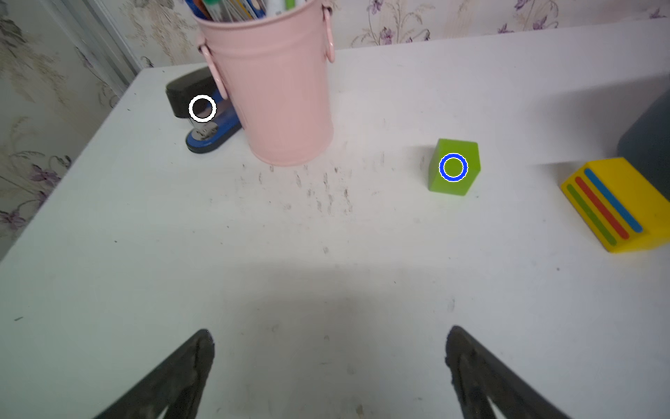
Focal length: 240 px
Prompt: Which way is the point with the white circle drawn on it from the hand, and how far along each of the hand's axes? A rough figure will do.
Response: Left: 13 centimetres, up: 6 centimetres, forward: 18 centimetres.

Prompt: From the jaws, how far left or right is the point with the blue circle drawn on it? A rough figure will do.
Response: Right: 9 centimetres.

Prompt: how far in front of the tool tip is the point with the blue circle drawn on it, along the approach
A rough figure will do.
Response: 11 centimetres.

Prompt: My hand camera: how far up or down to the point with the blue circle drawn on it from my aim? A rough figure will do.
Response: Up: 3 centimetres.

